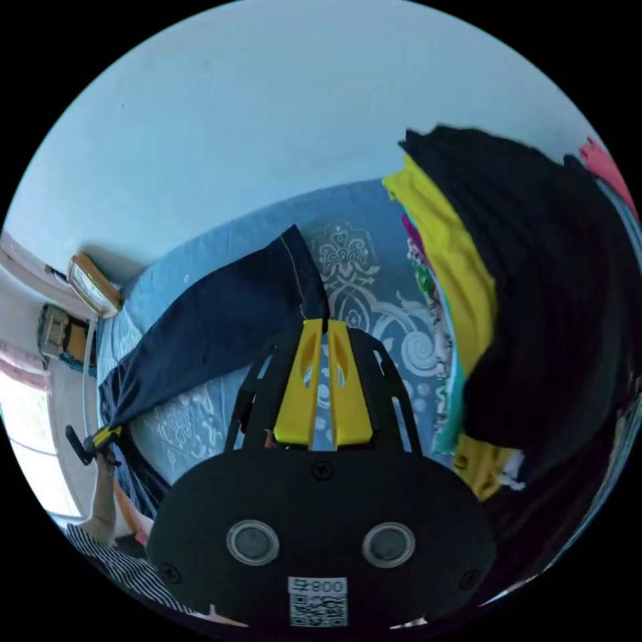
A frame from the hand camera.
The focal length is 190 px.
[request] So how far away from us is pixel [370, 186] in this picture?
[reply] 329 mm
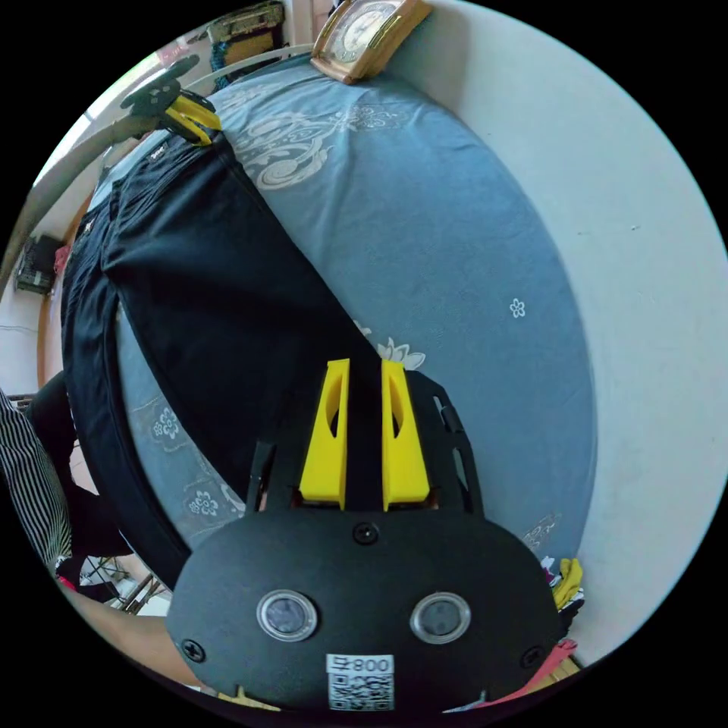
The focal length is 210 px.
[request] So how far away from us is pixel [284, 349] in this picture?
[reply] 211 mm
